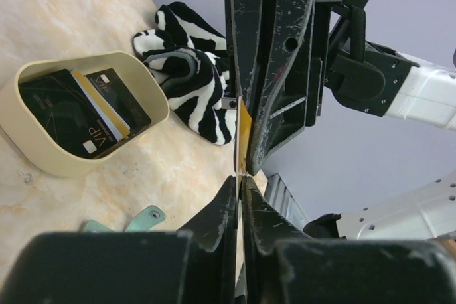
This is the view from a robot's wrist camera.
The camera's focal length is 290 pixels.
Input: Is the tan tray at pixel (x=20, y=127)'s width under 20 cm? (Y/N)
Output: Y
